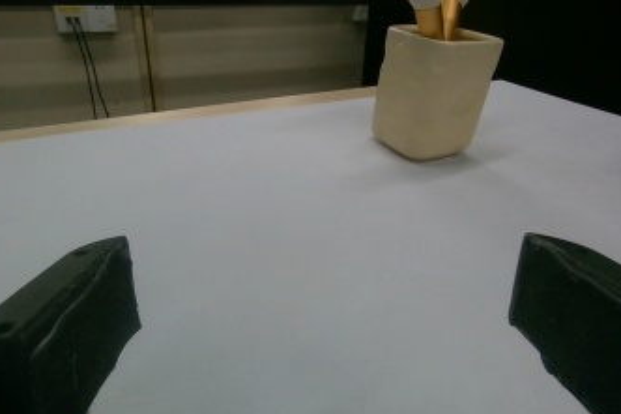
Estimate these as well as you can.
Prompt: Teleop here, how wide is the cream square cup so I can set the jaws?
a) 19.7 cm b) 9.7 cm c) 40.1 cm
Response: b

